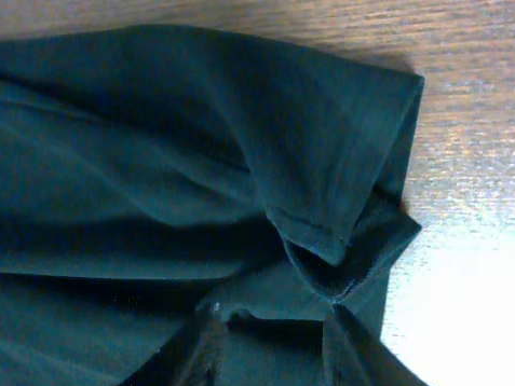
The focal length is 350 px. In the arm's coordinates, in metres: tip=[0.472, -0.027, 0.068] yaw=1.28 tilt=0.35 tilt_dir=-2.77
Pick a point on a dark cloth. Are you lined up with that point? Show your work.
Dark cloth: at (168, 166)
Spot straight below the gripper: (303, 252)
Gap right in the picture ≈ -0.067 m
Gap up in the picture ≈ 0.035 m
Picture right, in the arm's axes = (cos(yaw), sin(yaw)) = (cos(1.28), sin(1.28)) = (0.287, 0.958)
Picture up, in the arm's axes = (-sin(yaw), cos(yaw)) = (-0.958, 0.287)
Move = gap right × picture right + gap up × picture up = -0.067 × (0.287, 0.958) + 0.035 × (-0.958, 0.287) = (-0.053, -0.054) m
Goal = tip + move = (0.472, -0.027) + (-0.053, -0.054) = (0.419, -0.081) m
Length of the move = √((-0.053)² + (-0.054)²) = 0.076 m
Lined up (within 0.02 m)? 0.076 ≥ 0.02, so no
